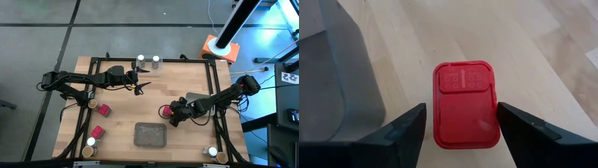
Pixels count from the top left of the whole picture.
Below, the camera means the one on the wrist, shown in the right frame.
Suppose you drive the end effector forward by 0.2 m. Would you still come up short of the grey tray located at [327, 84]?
No.

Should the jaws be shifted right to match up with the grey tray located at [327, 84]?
No.

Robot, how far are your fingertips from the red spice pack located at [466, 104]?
0.5 cm.

